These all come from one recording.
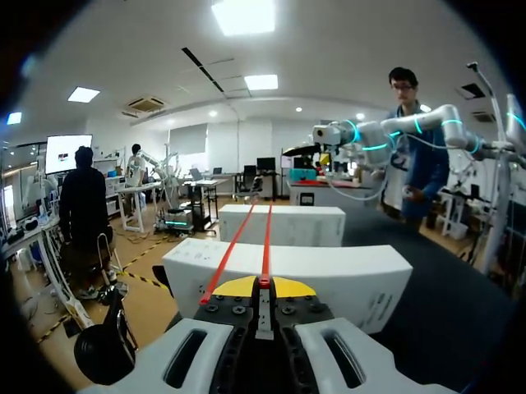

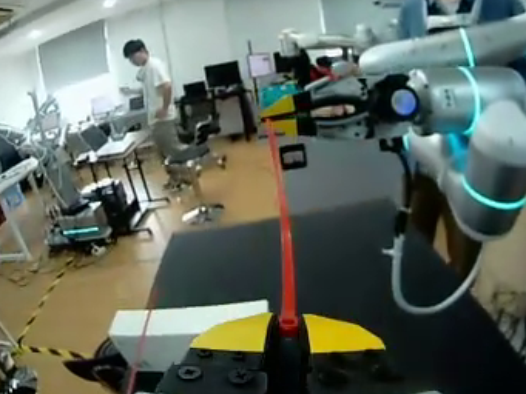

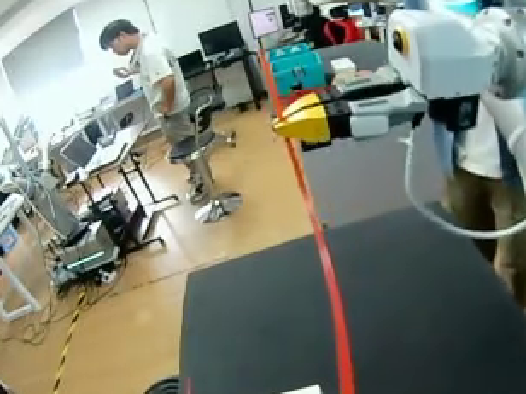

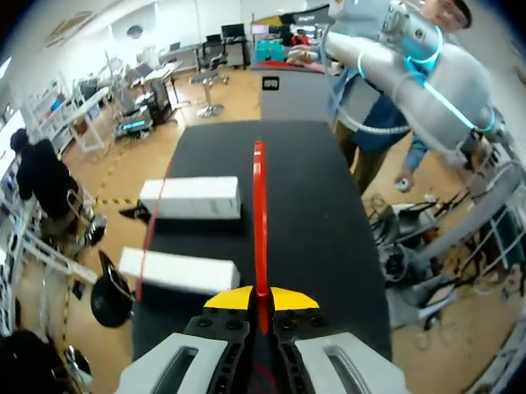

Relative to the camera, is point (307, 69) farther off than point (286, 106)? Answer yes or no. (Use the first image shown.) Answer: no
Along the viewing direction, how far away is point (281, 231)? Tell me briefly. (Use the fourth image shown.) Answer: I'd say 51cm.
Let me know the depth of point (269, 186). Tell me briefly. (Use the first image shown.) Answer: The camera is 515cm from point (269, 186).
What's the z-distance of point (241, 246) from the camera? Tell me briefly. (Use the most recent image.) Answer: Close to 49cm.
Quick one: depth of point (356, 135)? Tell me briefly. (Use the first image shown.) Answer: The camera is 57cm from point (356, 135).
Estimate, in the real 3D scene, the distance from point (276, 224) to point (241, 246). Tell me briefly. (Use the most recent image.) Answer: About 12cm apart.
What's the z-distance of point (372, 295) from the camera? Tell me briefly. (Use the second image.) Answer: Roughly 62cm from the viewpoint.
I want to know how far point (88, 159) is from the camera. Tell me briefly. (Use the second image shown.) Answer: Approximately 235cm.
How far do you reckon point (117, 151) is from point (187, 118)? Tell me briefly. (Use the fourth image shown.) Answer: Just about 112cm.
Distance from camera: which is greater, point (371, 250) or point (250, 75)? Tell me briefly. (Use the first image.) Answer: Point (250, 75) is deeper.
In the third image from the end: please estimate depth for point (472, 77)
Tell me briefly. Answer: Somewhere near 36cm.
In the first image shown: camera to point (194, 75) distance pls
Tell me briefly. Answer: About 216cm.
